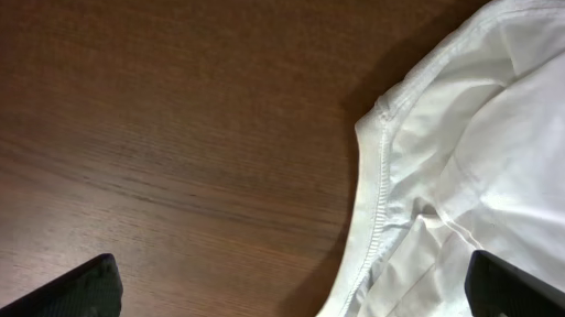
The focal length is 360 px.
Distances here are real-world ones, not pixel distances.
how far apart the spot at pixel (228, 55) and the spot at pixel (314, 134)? 71 mm.
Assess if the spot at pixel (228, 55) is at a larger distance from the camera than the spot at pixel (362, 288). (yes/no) No.
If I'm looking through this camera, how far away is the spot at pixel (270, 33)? 210 mm.
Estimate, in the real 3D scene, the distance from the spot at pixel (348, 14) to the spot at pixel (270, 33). 47 mm.
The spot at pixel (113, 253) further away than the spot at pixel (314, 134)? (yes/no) Yes.
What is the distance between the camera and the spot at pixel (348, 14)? 203 mm.
